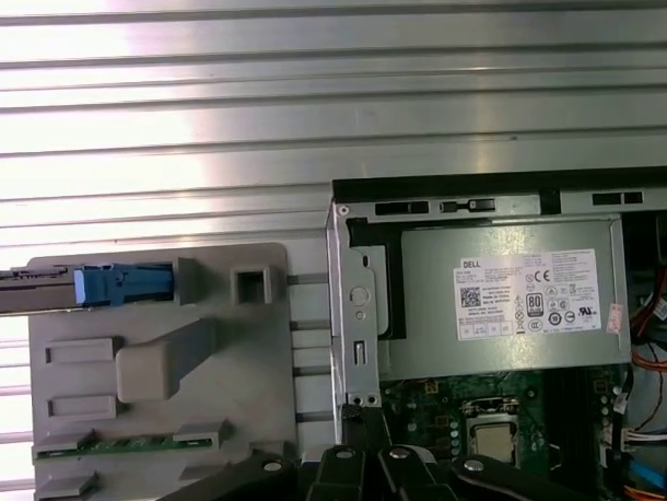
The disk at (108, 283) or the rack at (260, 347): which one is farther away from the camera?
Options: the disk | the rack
the rack

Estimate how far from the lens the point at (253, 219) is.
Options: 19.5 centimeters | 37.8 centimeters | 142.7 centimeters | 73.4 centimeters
37.8 centimeters

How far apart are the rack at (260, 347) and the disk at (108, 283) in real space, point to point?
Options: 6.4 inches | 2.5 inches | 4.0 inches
6.4 inches

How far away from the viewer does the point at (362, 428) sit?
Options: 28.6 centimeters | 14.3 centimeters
14.3 centimeters

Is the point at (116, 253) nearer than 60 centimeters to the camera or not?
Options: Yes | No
Yes

